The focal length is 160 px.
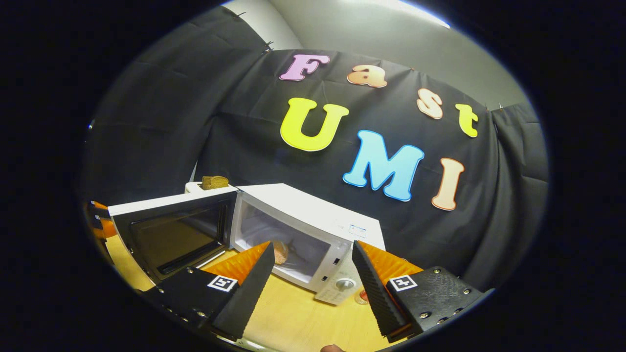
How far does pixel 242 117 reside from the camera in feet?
2.738

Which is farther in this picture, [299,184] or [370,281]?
[299,184]

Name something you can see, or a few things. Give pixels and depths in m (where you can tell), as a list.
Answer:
- microwave (298, 234)
- food (280, 251): 0.417 m

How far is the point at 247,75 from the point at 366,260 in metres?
1.279

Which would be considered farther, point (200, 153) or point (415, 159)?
point (200, 153)

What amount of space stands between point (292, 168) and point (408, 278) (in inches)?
30.12

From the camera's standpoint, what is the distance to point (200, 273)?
0.061 meters

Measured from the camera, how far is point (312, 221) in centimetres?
35.3

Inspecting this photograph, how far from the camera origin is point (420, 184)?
2.095 feet

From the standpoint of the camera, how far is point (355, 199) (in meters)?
0.722

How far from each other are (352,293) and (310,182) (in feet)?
1.933

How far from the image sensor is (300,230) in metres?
0.339

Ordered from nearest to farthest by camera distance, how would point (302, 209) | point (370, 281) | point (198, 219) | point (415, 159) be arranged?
point (370, 281)
point (198, 219)
point (302, 209)
point (415, 159)

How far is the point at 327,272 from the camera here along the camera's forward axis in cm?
31.4

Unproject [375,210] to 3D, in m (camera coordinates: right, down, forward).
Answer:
(0.297, 0.169, 0.694)

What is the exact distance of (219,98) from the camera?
0.818 metres

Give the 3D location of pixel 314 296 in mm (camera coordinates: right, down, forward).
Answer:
(1, 385, 336)
